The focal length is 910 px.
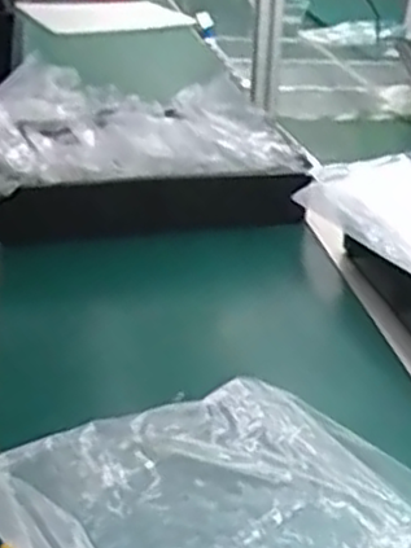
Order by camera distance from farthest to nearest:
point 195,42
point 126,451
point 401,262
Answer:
point 195,42 → point 401,262 → point 126,451

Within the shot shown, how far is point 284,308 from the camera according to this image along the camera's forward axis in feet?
3.822

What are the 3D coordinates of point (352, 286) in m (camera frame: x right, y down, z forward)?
(0.174, 0.015, 1.073)

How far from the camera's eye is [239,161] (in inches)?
45.02

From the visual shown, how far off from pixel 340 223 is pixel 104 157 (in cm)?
30.0

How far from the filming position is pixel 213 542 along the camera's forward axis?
641 mm

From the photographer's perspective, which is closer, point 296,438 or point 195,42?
point 296,438

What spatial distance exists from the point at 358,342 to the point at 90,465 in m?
0.402

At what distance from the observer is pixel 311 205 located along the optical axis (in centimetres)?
115.7

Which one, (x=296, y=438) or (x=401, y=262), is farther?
(x=401, y=262)

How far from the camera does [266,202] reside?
118.7cm

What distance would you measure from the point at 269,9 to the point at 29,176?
1.750 ft

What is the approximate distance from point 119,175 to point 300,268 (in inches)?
9.93

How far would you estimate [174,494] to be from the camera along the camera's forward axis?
27.10 inches

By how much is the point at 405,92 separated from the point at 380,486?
3.751ft

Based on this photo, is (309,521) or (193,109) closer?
(309,521)

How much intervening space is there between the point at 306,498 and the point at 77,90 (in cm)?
77.6

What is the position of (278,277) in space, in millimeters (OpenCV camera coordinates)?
(95, 5, 1184)

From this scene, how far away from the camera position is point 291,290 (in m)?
1.170

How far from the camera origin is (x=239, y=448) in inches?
28.52

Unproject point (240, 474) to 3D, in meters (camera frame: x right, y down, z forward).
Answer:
(0.027, 0.157, 0.702)

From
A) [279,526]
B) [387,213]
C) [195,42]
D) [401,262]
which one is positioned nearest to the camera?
[279,526]

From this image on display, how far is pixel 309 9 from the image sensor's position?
2345 mm
